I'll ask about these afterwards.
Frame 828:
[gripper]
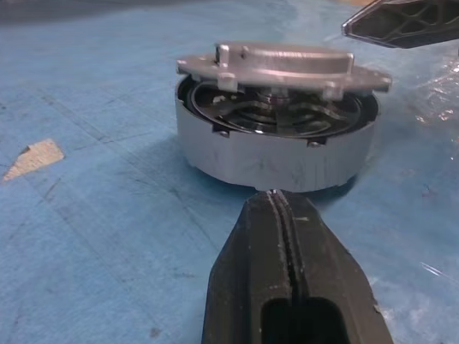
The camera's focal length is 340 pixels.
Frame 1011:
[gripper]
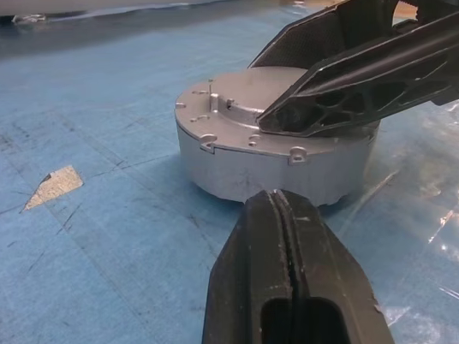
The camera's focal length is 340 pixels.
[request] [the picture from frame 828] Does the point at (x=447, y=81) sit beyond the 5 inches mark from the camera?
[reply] Yes.
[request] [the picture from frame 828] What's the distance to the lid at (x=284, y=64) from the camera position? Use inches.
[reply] It's about 5 inches away.
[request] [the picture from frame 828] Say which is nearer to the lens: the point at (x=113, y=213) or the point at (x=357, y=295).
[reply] Looks like the point at (x=357, y=295).
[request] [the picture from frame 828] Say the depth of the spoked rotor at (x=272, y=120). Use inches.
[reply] 5 inches or so.
